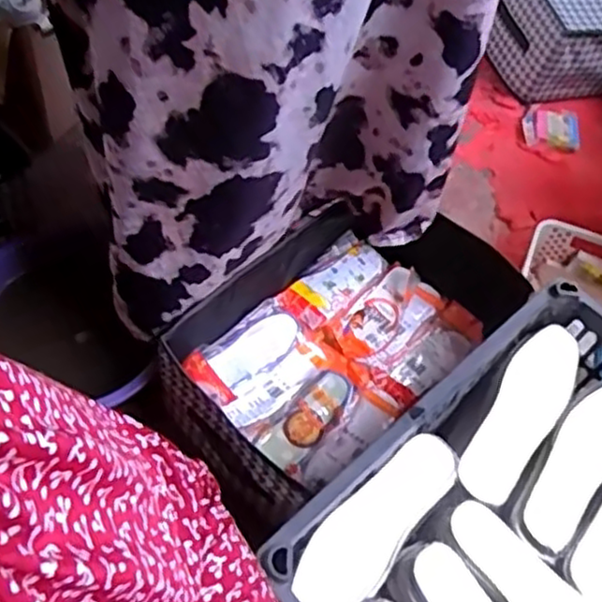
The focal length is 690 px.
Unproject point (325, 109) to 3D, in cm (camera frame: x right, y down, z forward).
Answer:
(2.3, -18.3, 64.8)

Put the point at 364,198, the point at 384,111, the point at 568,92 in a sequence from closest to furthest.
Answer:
the point at 384,111, the point at 364,198, the point at 568,92

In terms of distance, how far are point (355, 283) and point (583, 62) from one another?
728mm

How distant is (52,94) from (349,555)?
0.900m

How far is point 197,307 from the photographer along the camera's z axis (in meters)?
0.846

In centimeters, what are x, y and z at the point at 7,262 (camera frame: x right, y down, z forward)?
(-44.2, -5.8, 101.8)

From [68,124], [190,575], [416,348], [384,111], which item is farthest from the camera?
[68,124]

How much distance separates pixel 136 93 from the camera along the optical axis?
556 millimetres

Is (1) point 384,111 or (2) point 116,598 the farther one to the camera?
(1) point 384,111

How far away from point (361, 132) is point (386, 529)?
42.3 centimetres

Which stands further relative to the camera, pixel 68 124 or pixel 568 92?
pixel 568 92

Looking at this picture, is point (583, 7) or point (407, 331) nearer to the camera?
point (407, 331)

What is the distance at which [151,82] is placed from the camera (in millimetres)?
545

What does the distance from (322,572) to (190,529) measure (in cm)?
37.1

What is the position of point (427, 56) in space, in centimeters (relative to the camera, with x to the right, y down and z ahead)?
(11.9, -23.1, 64.2)

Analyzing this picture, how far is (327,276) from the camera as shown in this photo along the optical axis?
1.050m

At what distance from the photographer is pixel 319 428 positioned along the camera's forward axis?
909 mm

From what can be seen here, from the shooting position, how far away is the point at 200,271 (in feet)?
2.547

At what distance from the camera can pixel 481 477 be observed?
75.0 cm

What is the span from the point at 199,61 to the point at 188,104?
50 millimetres

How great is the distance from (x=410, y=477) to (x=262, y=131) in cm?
38.0

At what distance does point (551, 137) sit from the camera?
4.511 ft

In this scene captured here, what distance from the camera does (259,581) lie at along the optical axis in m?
0.366
